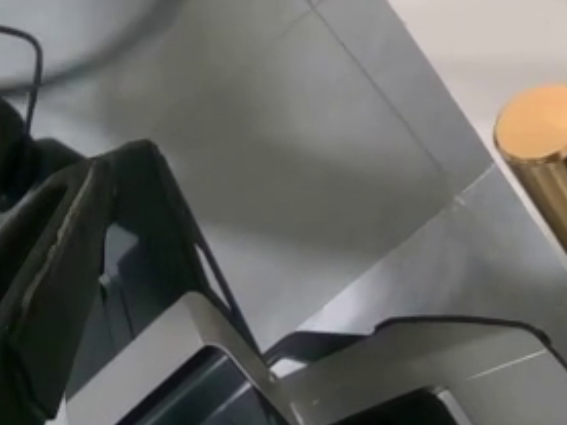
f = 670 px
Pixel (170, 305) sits 451 mm from the camera.
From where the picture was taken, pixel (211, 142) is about 779 mm away.
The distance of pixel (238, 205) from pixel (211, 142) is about 109 mm.
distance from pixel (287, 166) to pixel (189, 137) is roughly 129 mm
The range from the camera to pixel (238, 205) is 857 mm.
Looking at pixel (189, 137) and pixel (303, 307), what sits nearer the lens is pixel (189, 137).
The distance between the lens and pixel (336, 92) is 770 mm.
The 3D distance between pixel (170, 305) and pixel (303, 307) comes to 585 mm.
